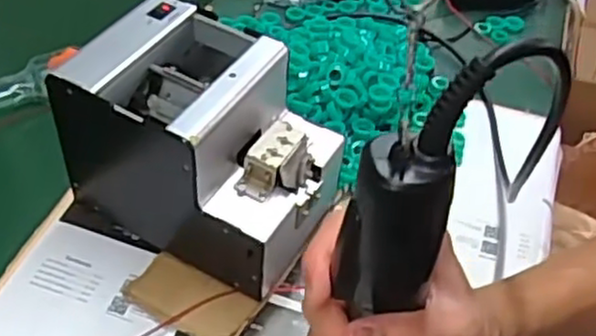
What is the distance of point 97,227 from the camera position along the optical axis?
595mm

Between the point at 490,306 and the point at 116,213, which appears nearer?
the point at 490,306

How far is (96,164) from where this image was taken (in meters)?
0.575

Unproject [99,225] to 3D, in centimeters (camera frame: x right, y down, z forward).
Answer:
(-16.5, 4.8, 59.5)

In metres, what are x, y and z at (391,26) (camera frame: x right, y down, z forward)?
(0.104, -0.159, 0.794)

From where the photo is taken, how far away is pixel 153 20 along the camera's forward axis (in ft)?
1.778

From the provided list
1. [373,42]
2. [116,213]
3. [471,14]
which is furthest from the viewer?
[471,14]

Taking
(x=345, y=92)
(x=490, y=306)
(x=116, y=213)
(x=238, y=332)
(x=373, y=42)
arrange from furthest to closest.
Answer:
(x=373, y=42)
(x=345, y=92)
(x=116, y=213)
(x=238, y=332)
(x=490, y=306)

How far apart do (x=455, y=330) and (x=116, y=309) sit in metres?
0.305

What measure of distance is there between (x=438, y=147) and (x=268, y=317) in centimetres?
31.6

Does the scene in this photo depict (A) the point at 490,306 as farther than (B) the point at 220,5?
No

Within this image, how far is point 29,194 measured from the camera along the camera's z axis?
90.3 cm

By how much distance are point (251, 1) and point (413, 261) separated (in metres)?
0.593

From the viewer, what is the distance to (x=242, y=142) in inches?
21.59

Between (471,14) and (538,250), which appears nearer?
(538,250)

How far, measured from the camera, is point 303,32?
0.762 meters

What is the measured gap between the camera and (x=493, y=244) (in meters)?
0.615

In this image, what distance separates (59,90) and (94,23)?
4.359ft

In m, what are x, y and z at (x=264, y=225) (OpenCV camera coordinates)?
(-0.025, 0.042, 0.534)

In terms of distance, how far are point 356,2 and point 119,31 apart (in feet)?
1.250

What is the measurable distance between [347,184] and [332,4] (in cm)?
28.1

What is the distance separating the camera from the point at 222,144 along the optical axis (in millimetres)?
542

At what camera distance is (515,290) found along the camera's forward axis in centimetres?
40.9
